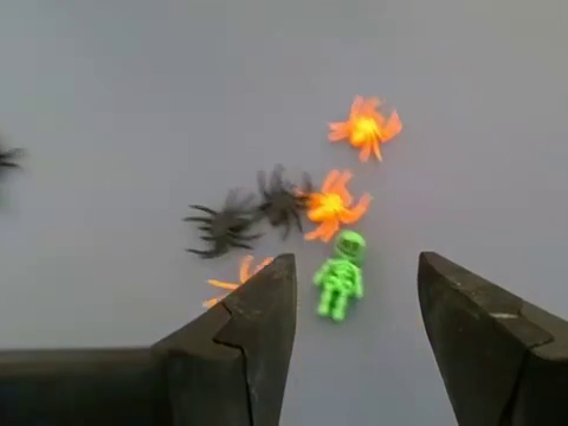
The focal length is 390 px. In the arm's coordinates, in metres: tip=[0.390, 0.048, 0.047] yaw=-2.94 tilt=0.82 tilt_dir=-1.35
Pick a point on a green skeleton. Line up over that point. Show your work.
Green skeleton: pixel (341, 275)
Where the gripper would land: (349, 313)
Offset right in the image ~ -0.002 m
Offset up in the image ~ 0.013 m
Image right, in the arm's axes = (cos(yaw), sin(yaw)) = (cos(-2.94), sin(-2.94)) = (-0.980, -0.200)
Image up, in the arm's axes = (-sin(yaw), cos(yaw)) = (0.200, -0.980)
Move = offset right * image right + offset up * image up = -0.002 * (-0.980, -0.200) + 0.013 * (0.200, -0.980) = (0.005, -0.012) m
New position = tip + move = (0.390, 0.048) + (0.005, -0.012) = (0.395, 0.036) m
Length of the move = sqrt(0.005**2 + (-0.012)**2) = 0.013 m
Lined up to begin with (within 0.02 m)? 0.013 < 0.02, so yes
